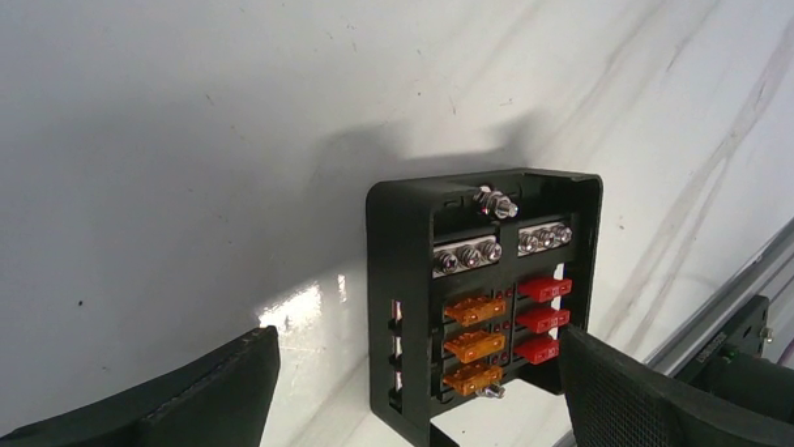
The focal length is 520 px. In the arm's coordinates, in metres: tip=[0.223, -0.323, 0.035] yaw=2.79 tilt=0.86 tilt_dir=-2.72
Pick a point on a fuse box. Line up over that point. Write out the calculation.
Fuse box: pixel (483, 256)
Spot straight below the gripper: (398, 324)
Offset right in the image ~ 0.030 m
Offset up in the image ~ 0.016 m
Image right, in the arm's axes = (cos(yaw), sin(yaw)) = (cos(2.79), sin(2.79)) = (-0.939, 0.344)
Image up, in the arm's axes = (-sin(yaw), cos(yaw)) = (-0.344, -0.939)
Move = offset right * image right + offset up * image up = 0.030 * (-0.939, 0.344) + 0.016 * (-0.344, -0.939) = (-0.034, -0.005) m
Goal = tip + move = (0.223, -0.323) + (-0.034, -0.005) = (0.189, -0.328) m
Distance to move = sqrt((-0.034)**2 + (-0.005)**2) = 0.034 m
Already lined up (within 0.02 m)? 0.034 >= 0.02, so no
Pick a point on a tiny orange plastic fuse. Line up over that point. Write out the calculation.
Tiny orange plastic fuse: pixel (468, 347)
Spot straight below the gripper: (398, 324)
Offset right in the image ~ 0.020 m
Offset up in the image ~ -0.011 m
Image right, in the arm's axes = (cos(yaw), sin(yaw)) = (cos(2.79), sin(2.79)) = (-0.939, 0.344)
Image up, in the arm's axes = (-sin(yaw), cos(yaw)) = (-0.344, -0.939)
Move = offset right * image right + offset up * image up = 0.020 * (-0.939, 0.344) + (-0.011) * (-0.344, -0.939) = (-0.015, 0.017) m
Goal = tip + move = (0.223, -0.323) + (-0.015, 0.017) = (0.208, -0.306) m
Distance to move = sqrt((-0.015)**2 + 0.017**2) = 0.023 m
Already lined up (within 0.02 m)? 0.023 >= 0.02, so no
